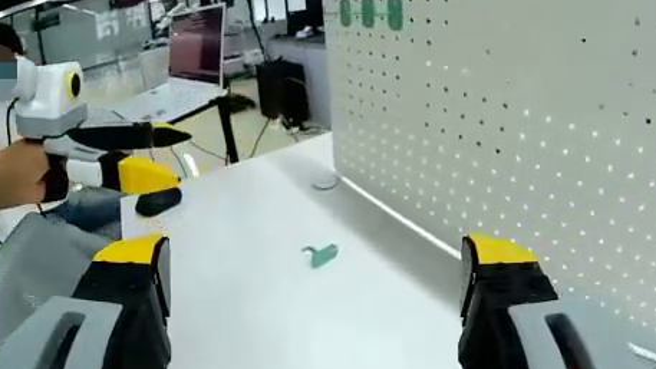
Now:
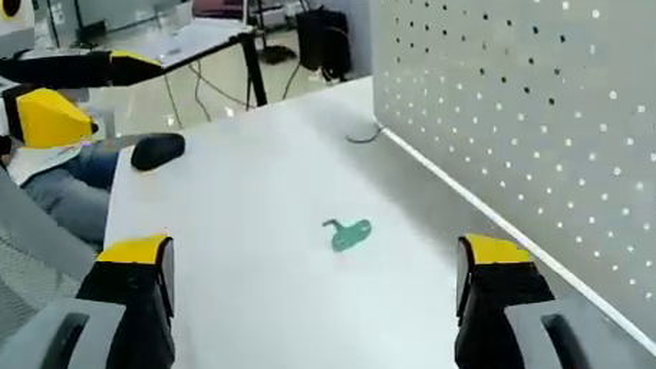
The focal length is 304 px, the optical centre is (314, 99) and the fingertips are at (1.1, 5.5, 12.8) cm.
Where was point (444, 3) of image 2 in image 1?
[384, 88]
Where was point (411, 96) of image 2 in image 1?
[362, 153]
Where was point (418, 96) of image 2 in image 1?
[367, 153]
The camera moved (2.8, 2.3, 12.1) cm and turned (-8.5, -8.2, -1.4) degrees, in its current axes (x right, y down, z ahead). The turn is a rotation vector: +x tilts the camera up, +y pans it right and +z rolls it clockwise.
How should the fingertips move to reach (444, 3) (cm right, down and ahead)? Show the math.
In image 1: (384, 88)
Lens distortion: too large to triangulate
Depth by eye ≈ 27.0 cm
Right of the camera ≈ 12.8 cm
Down from the camera ≈ -9.5 cm
From the fingertips = (right, down, depth) − fingertips = (12.8, -9.5, 27.0) − (1.1, 5.5, 12.8) = (11.7, -15.0, 14.2) cm
Is that point where the fingertips would close? no
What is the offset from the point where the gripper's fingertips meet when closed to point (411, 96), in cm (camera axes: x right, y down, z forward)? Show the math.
In image 1: (362, 153)
Lens distortion: too large to triangulate
Depth by eye ≈ 36.7 cm
Right of the camera ≈ 12.1 cm
Down from the camera ≈ -0.4 cm
From the fingertips = (right, down, depth) − fingertips = (12.1, -0.4, 36.7) − (1.1, 5.5, 12.8) = (11.0, -5.9, 23.9) cm
Is that point where the fingertips would close? no
